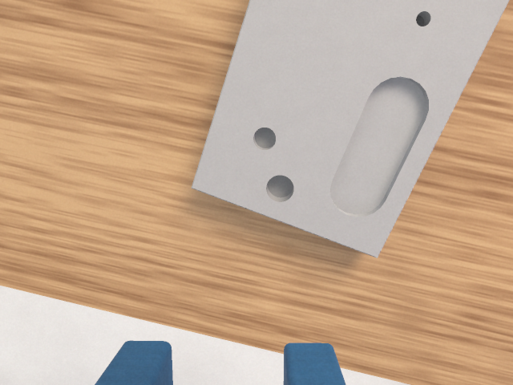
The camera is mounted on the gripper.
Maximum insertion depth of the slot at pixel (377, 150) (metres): 0.003
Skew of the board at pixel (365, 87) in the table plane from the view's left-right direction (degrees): 70
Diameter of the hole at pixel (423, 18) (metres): 0.005
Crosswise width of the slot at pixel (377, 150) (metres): 0.021
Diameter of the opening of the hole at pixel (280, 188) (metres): 0.011
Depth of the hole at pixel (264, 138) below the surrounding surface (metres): 0.005
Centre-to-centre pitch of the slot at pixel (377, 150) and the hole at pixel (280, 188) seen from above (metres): 0.038
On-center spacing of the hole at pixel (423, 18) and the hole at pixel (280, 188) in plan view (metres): 0.074
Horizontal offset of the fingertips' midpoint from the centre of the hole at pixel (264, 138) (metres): 0.060
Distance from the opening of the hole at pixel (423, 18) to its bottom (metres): 0.006
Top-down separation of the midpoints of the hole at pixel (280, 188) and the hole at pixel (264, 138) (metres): 0.020
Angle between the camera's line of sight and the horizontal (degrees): 74
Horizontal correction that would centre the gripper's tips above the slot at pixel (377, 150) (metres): 0.073
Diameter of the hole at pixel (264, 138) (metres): 0.008
